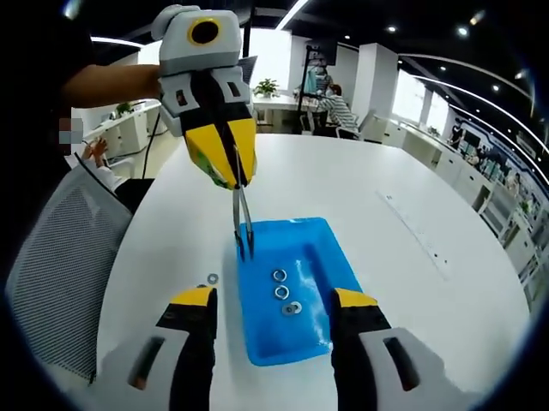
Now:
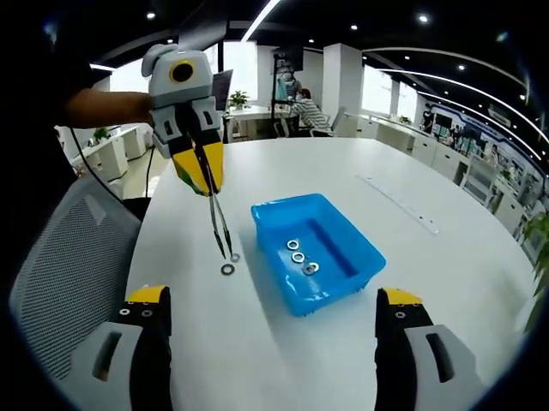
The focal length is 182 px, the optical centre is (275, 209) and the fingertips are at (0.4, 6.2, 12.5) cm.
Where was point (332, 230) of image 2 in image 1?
[328, 265]
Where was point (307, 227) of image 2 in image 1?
[302, 254]
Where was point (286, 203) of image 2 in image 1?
[284, 224]
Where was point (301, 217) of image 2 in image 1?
[299, 241]
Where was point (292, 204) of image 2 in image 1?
[291, 226]
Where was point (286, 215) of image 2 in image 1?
[281, 237]
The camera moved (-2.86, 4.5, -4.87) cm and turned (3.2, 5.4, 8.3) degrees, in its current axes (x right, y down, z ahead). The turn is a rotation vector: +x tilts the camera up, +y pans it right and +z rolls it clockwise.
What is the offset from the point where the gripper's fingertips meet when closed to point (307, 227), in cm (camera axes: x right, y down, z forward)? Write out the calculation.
Match in image 1: (302, 254)
Lens distortion: small
With the camera's turn undone = (302, 254) rotated by (-3.2, -5.4, -8.3) degrees = (292, 261)
Disparity in y = 261 - 227 = 34 px
Pixels from centre = 261 - 209 = 52 px
Depth = (focal length * move down - pixels from centre * move ahead) / disparity = (182 * 4.5 - 52 * (-4.87)) / 34 = (819 - (-253.24)) / 34 = 1072.24 / 34 = 31.5 cm
Right of the camera = (x - centre x) * depth / focal length = (307 - 275) * 31.5 / 182 = 5.5 cm
Down from the camera = (y - centre y) * depth / focal length = (227 - 209) * 31.5 / 182 = 3.1 cm
Offset = (right, down, depth) - fingertips = (5.5, 3.1, 31.5) - (0.4, 6.2, 12.5) = (5.1, -3.1, 19.0) cm
Is that point where the fingertips would close? no
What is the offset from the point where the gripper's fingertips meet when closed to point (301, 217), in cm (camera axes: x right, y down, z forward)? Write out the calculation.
Match in image 1: (299, 241)
Lens distortion: small
With the camera's turn undone = (299, 241) rotated by (-3.2, -5.4, -8.3) degrees = (287, 249)
Disparity in y = 249 - 217 = 32 px
Pixels from centre = 249 - 209 = 40 px
Depth = (focal length * move down - pixels from centre * move ahead) / disparity = (182 * 4.5 - 40 * (-4.87)) / 32 = (819 - (-194.8)) / 32 = 1013.8 / 32 = 31.7 cm
Right of the camera = (x - centre x) * depth / focal length = (301 - 275) * 31.7 / 182 = 4.5 cm
Down from the camera = (y - centre y) * depth / focal length = (217 - 209) * 31.7 / 182 = 1.4 cm
Offset = (right, down, depth) - fingertips = (4.5, 1.4, 31.7) - (0.4, 6.2, 12.5) = (4.1, -4.8, 19.2) cm
Is that point where the fingertips would close? no
